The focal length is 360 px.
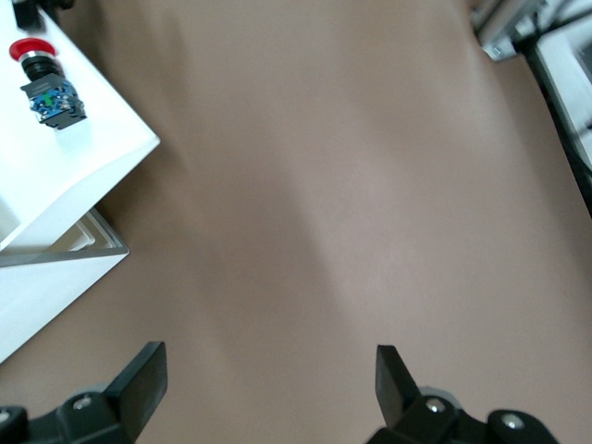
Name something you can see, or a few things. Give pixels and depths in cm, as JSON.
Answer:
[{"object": "button", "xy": [42, 80], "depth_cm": 33.0}]

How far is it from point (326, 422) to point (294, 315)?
5.92 inches

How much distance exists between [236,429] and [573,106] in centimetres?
60.8

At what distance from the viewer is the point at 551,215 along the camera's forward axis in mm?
466

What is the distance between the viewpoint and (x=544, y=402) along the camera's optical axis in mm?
462

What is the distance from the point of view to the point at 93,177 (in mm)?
320

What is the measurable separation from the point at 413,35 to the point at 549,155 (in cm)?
24.2

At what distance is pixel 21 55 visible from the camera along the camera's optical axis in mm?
333

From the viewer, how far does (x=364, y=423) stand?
479 millimetres

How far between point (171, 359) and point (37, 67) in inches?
15.05

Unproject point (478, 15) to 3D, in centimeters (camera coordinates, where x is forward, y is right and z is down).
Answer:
(46.2, 23.5, -27.2)

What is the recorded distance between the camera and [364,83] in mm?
487

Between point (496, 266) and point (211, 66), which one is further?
point (211, 66)

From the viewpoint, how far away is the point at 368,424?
478 millimetres

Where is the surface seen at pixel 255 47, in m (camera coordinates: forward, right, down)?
(0.499, -0.060, -0.246)

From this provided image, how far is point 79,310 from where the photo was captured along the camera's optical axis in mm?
511
